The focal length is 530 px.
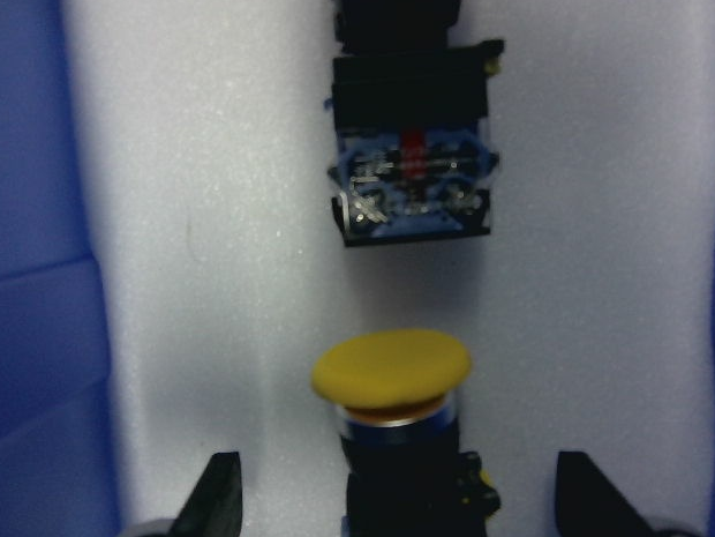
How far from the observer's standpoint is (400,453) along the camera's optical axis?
12.0cm

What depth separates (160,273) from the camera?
0.483ft

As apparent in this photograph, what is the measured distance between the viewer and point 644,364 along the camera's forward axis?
151 mm

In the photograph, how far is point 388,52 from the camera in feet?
0.376

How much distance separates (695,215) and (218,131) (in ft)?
0.430

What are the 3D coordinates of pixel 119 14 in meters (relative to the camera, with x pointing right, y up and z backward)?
(-0.061, 0.065, -0.138)

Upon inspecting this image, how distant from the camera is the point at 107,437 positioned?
0.493 ft

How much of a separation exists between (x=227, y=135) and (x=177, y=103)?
0.050ft

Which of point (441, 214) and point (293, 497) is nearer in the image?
point (441, 214)

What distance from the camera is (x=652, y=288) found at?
0.485 feet

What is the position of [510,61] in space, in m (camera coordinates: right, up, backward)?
(0.040, 0.054, -0.140)

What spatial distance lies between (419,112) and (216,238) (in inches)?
2.61

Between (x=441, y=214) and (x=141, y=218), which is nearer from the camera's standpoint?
(x=441, y=214)

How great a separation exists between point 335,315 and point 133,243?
5.8 cm

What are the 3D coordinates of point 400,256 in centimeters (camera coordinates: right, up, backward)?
(1.2, 0.3, -14.7)

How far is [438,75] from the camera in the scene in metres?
0.111

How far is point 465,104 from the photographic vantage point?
0.112m

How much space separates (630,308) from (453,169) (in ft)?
0.240

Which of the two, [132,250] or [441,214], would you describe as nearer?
[441,214]

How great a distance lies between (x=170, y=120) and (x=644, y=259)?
0.134 metres

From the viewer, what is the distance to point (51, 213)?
0.130 m
